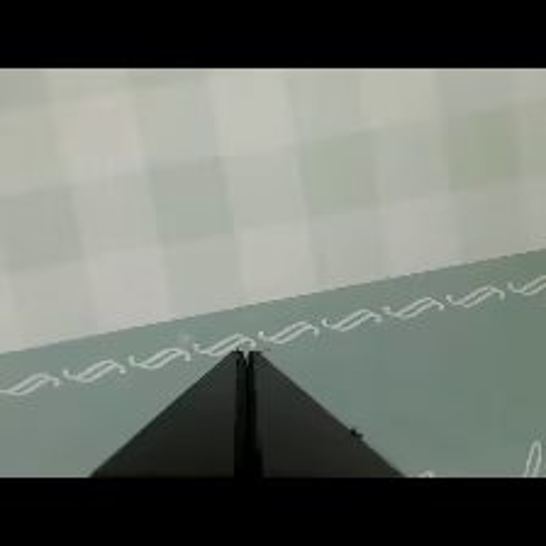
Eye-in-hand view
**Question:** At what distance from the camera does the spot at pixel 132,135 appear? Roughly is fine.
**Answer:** About 30 cm

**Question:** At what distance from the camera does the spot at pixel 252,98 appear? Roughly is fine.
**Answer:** About 30 cm

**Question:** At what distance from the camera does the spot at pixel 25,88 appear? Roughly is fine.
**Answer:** About 29 cm

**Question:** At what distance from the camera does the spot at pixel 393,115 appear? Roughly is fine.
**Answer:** About 31 cm

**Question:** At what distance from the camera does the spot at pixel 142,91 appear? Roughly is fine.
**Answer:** About 29 cm

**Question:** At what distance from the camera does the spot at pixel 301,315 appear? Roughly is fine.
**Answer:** About 31 cm

